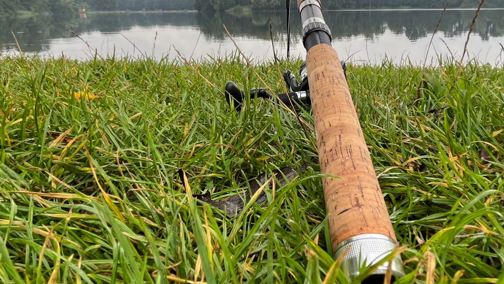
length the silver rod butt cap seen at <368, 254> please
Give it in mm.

34 mm

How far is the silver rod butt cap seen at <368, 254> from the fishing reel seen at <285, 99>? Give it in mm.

208 mm

